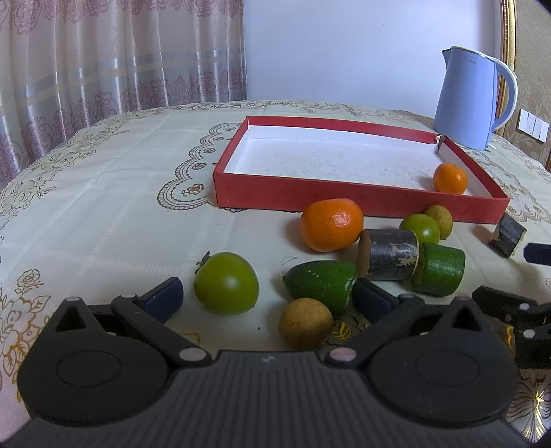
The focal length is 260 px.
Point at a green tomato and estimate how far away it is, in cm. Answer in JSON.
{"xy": [226, 282], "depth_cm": 12.7}
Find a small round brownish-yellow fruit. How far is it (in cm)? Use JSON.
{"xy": [307, 321], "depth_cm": 11.2}
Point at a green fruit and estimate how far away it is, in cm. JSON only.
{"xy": [324, 280], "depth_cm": 12.9}
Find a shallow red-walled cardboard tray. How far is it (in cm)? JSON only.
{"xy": [278, 192], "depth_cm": 21.0}
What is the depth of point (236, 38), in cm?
108.9
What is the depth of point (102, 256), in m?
0.174
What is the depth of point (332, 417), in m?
0.039
